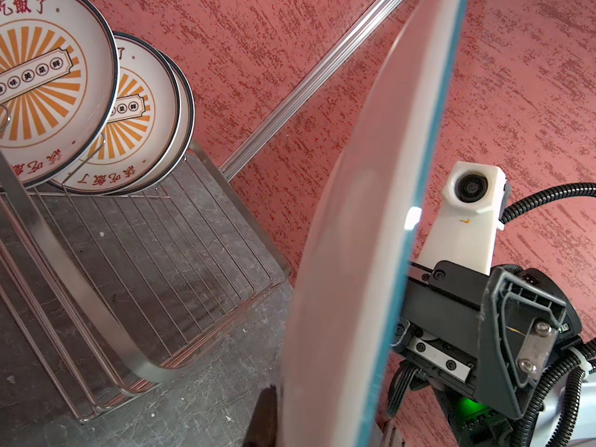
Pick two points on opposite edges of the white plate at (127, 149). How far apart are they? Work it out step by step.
Physical span ≈ 16.4 cm
Edges: (98, 193), (159, 52)
Span in the image = √((159 − 98)² + (193 − 52)²) = 154 px
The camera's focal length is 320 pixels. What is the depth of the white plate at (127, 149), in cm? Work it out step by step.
Distance from the camera = focal length × physical span ÷ span in the image = 320 × 16.4 ÷ 154 = 34.1 cm
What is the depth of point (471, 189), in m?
0.23
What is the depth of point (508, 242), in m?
0.65
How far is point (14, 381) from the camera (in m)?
0.22
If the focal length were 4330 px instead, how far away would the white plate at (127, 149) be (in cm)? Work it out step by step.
Distance from the camera = focal length × physical span ÷ span in the image = 4330 × 16.4 ÷ 154 = 461.1 cm
